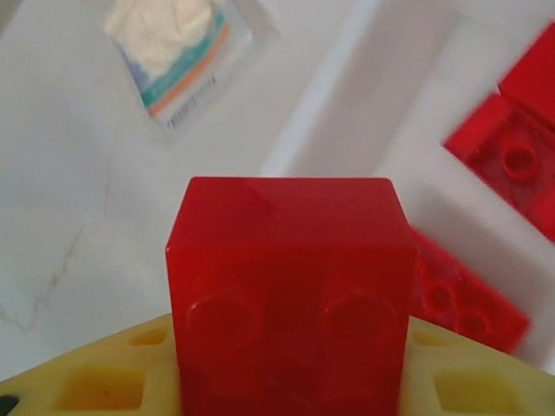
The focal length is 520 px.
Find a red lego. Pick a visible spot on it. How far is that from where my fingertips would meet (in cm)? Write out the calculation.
Where the fingertips would meet: at (290, 342), depth ≈ 9.4 cm
Red lego: at (293, 269), depth ≈ 6.1 cm
Forward = object depth - fingertip depth = 6.1 - 9.4 = -3.3 cm
Right of the fingertips ≈ 0.0 cm
Down from the fingertips ≈ -2.0 cm
Total distance = sqrt(forward^2 + right^2 + down^2) = sqrt((-3.3)^2 + 0.0^2 + (-2.0)^2) = 3.9 cm
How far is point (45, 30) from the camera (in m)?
0.402
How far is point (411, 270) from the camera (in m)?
0.061
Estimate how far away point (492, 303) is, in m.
0.195
